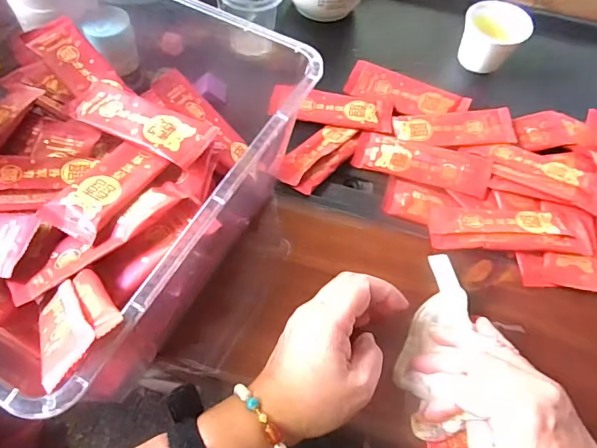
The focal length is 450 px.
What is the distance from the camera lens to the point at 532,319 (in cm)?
40.3

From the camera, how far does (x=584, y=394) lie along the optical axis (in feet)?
1.25

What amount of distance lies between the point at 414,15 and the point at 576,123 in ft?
0.84

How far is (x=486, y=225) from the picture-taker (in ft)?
1.44

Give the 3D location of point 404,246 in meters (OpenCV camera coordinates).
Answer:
(0.098, 0.022, 0.434)

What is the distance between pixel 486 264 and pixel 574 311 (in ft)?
0.27

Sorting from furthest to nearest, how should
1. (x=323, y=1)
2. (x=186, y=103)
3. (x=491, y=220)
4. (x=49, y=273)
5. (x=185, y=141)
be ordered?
(x=323, y=1)
(x=491, y=220)
(x=186, y=103)
(x=185, y=141)
(x=49, y=273)

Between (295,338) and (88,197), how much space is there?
182 mm

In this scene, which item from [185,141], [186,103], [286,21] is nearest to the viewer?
[185,141]

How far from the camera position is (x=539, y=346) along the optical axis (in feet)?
1.29

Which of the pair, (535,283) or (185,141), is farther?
(535,283)

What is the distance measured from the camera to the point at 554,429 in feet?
0.94

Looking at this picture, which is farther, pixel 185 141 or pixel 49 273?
pixel 185 141

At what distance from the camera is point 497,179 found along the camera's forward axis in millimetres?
477

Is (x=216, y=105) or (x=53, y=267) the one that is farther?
(x=216, y=105)

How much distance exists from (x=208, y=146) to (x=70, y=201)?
0.11 meters

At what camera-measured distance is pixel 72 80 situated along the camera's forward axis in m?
0.41

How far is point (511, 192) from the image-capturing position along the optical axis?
1.545 ft

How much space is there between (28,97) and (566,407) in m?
0.47

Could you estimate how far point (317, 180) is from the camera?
18.46 inches

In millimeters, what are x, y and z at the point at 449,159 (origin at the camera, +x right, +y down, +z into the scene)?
(155, -67, 487)

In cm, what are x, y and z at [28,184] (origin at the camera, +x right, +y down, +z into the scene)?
(-20.7, -3.0, 33.0)

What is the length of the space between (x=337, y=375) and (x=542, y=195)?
0.974 ft
